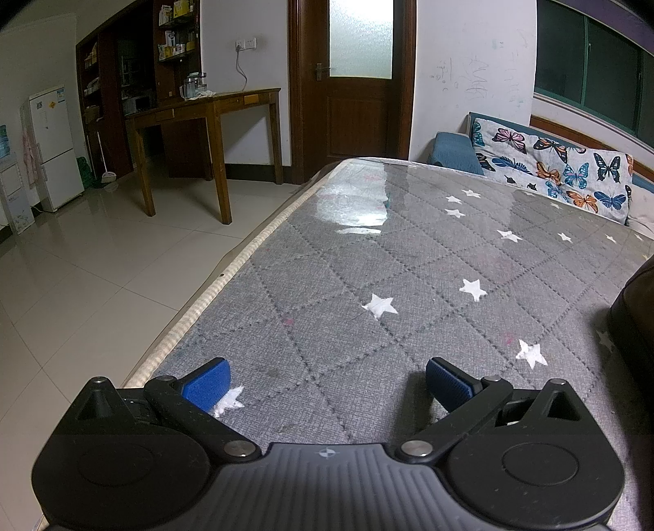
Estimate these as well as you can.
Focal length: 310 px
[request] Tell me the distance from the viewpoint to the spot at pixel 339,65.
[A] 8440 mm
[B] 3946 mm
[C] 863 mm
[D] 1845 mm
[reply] D
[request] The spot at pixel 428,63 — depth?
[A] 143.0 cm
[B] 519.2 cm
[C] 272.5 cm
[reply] A
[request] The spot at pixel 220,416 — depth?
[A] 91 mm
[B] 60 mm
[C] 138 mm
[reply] C
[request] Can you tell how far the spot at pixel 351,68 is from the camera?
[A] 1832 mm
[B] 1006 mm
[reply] A
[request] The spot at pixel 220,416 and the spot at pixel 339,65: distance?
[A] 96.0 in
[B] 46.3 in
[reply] A
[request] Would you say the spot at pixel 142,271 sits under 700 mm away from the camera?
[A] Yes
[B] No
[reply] B
